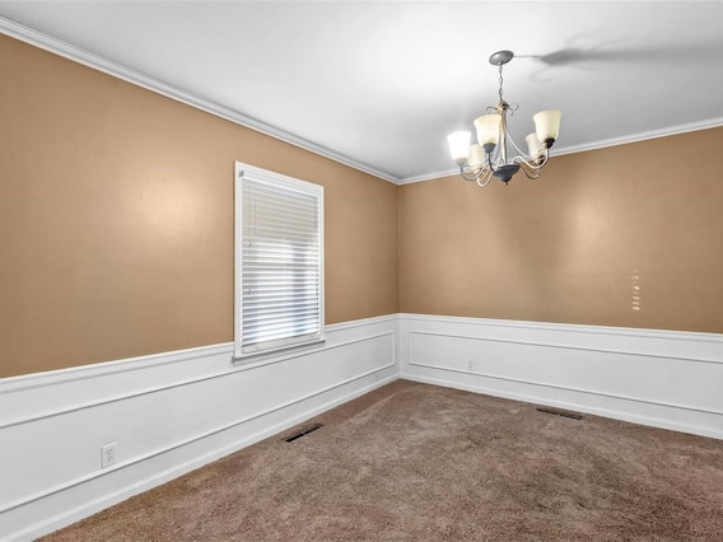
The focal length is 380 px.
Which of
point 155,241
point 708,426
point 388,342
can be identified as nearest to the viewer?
point 155,241

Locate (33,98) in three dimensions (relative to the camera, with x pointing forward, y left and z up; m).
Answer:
(2.19, 1.80, 0.95)

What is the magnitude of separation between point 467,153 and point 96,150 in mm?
2301

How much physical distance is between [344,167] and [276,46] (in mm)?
2143

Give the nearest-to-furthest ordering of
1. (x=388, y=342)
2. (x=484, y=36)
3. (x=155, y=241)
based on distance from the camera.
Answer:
(x=484, y=36), (x=155, y=241), (x=388, y=342)

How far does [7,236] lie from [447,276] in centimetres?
403

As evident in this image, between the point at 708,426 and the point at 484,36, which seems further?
the point at 708,426

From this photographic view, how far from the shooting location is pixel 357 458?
2.97 metres

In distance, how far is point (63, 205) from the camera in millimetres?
2285

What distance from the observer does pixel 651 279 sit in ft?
11.6

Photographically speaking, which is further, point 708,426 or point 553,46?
point 708,426

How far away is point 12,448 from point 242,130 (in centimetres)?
257

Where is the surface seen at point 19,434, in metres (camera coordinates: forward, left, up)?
(2.13, 1.82, -0.88)

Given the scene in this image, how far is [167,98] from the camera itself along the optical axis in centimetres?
279

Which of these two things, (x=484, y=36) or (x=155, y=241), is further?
(x=155, y=241)

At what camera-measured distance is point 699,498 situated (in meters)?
2.35

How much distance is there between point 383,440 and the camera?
3270 millimetres

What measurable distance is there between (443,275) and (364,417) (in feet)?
6.66

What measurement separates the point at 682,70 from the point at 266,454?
4064 millimetres

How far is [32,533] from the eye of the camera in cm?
214

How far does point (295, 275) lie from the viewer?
3745 millimetres

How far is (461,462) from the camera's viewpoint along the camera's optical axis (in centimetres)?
287

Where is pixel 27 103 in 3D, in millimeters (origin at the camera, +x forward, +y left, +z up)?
(2169, 1814, 912)
